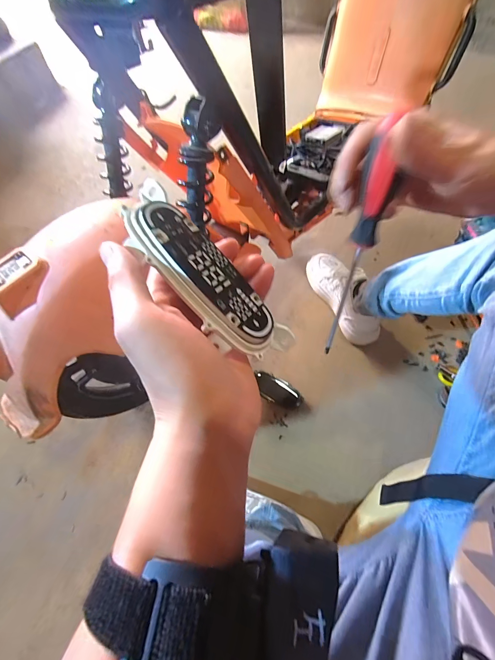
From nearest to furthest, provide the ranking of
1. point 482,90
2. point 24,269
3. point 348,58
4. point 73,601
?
point 24,269
point 73,601
point 348,58
point 482,90

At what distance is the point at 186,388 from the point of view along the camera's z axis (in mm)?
140

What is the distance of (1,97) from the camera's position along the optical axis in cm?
103.7

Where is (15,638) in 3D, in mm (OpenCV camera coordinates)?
(-411, 547, 502)

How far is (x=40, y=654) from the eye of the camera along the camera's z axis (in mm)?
484

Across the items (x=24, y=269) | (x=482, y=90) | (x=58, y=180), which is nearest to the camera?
(x=24, y=269)

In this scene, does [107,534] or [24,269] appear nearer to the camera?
[24,269]

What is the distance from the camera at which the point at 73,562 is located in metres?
0.546

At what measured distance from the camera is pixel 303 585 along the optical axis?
0.121m

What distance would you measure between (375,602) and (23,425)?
0.493m

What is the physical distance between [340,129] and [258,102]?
36.2 centimetres

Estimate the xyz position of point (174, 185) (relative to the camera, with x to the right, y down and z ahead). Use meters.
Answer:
(-0.138, -0.273, 0.535)

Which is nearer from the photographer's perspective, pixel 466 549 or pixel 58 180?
pixel 466 549

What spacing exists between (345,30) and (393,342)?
2.686 ft

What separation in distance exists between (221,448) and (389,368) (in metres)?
0.706

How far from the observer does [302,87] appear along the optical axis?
1.260m

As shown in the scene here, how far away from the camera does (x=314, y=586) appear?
121 millimetres

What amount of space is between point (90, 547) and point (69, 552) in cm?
3.9

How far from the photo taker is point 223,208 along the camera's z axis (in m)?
0.542

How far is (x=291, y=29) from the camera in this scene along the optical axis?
1492 mm

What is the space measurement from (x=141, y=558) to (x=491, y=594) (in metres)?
0.267

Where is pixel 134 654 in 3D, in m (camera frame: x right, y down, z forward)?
(-0.040, 0.113, 0.099)

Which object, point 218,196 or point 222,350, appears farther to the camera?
point 218,196
